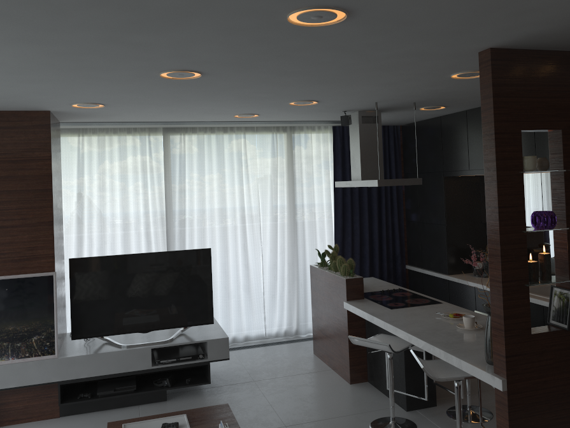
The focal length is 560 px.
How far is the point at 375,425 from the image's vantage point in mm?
4366

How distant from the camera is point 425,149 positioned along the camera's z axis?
660cm

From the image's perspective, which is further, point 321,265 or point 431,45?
point 321,265

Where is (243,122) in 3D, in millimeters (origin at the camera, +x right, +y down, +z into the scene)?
(-454, -999, 6122)

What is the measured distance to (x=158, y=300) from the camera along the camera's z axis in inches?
204

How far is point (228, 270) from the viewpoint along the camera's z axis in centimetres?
669

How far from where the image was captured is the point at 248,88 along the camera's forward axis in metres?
3.99

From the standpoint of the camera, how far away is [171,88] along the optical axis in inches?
154

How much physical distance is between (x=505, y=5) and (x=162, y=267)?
381cm

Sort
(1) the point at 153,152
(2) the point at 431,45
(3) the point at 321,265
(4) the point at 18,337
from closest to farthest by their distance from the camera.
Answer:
(2) the point at 431,45
(4) the point at 18,337
(3) the point at 321,265
(1) the point at 153,152

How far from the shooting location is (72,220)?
6.26 metres

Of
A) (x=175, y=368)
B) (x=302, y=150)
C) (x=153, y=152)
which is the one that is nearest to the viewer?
(x=175, y=368)

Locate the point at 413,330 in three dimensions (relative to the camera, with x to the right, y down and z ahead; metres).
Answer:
(0.94, 0.84, 4.14)

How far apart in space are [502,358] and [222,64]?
224cm

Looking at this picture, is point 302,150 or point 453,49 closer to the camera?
point 453,49

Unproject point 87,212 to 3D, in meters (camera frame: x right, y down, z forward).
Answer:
(-2.18, -0.03, 6.29)

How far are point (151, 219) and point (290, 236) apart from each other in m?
1.65

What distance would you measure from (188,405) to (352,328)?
5.19ft

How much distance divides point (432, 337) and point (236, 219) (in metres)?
3.29

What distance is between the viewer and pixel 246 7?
2163 millimetres

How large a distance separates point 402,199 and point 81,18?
558 centimetres

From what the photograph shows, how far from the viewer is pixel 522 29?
8.59 feet

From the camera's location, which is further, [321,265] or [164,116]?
[321,265]
